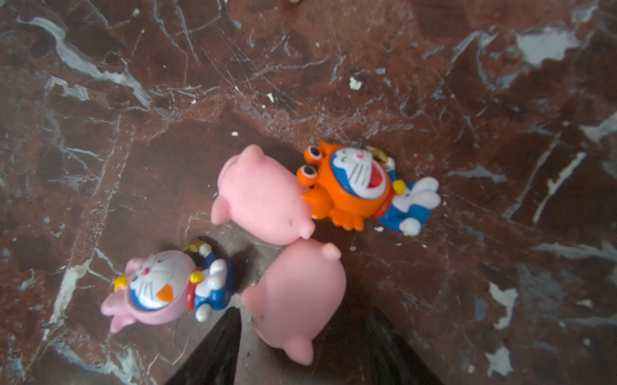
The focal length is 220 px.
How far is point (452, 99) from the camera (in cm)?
9.7
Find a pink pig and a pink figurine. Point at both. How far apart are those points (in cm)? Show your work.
Pink pig: at (260, 201), depth ≈ 8.4 cm
Pink figurine: at (292, 302), depth ≈ 8.3 cm
Offset across the image ≈ 3.8 cm
Depth offset = 8.4 - 8.3 = 0.1 cm
Distance = √(offset across the image² + depth offset²) = √(3.8² + 0.1²) = 3.8 cm
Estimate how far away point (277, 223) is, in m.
0.084
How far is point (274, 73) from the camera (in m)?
0.113
